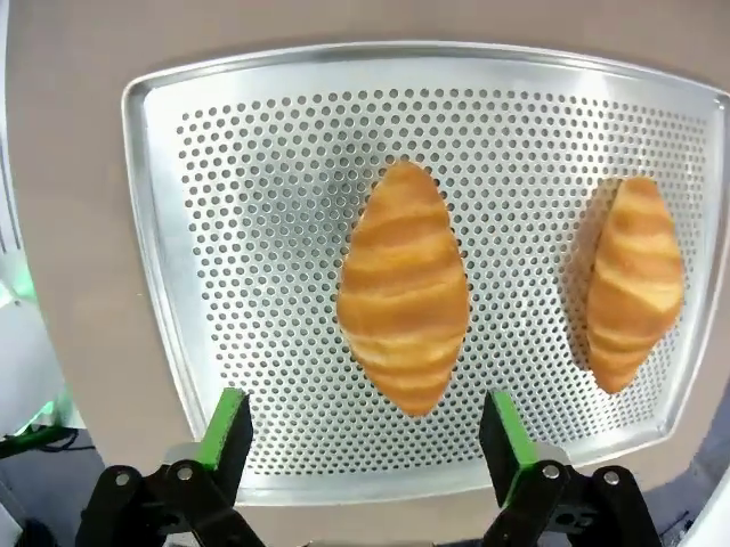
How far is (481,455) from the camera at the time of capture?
0.955ft

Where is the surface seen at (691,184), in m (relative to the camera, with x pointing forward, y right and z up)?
(0.225, 0.232, 0.070)

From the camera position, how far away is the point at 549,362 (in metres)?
0.265

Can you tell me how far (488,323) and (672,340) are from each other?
17.2 centimetres

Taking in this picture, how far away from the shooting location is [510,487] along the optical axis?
0.096 meters

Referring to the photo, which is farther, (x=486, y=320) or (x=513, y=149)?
(x=486, y=320)

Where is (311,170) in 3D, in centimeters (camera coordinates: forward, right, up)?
(21.5, -2.9, 5.9)

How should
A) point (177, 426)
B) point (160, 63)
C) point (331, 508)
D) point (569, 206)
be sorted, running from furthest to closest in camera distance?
1. point (331, 508)
2. point (177, 426)
3. point (569, 206)
4. point (160, 63)

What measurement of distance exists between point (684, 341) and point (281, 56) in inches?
14.15

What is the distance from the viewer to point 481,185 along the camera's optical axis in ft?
0.731

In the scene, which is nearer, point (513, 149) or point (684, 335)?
point (513, 149)

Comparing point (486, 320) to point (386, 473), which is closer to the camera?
point (486, 320)

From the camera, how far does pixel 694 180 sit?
0.736 feet

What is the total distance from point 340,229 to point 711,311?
0.299 metres

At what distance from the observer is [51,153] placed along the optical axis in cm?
20.1

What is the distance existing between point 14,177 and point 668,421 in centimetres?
56.4

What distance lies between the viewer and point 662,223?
198mm

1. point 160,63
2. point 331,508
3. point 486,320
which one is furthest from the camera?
point 331,508

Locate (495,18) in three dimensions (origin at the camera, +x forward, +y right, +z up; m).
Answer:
(0.191, 0.072, 0.147)

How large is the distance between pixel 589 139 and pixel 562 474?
203 mm

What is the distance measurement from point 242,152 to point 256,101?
2.8cm

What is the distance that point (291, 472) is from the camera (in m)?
0.287

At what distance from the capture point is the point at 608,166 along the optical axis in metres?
0.220
